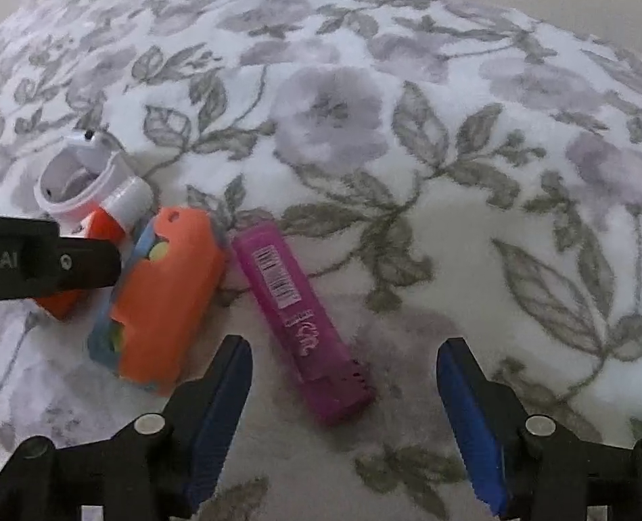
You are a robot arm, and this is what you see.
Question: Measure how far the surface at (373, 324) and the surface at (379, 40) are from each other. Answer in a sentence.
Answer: The segment joining the surface at (373, 324) and the surface at (379, 40) has a length of 19.6 centimetres.

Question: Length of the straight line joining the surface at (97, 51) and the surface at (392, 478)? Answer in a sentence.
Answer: Between the surface at (97, 51) and the surface at (392, 478), the distance is 38.4 centimetres.

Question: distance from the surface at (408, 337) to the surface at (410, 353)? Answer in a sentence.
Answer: A straight line from the surface at (408, 337) to the surface at (410, 353) would be 0.6 centimetres long.

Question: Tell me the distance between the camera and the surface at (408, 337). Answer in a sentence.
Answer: From the viewpoint of this photo, the surface at (408, 337) is 14.5 centimetres away.

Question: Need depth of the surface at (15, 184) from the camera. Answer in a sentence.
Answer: The distance from the camera to the surface at (15, 184) is 21.8 centimetres.

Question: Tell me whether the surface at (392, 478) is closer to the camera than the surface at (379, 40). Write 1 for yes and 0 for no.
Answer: 1

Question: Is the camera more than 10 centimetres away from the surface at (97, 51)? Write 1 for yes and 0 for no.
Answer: 1

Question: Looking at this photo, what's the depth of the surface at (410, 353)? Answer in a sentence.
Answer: Looking through the camera, the surface at (410, 353) is about 14.1 centimetres away.

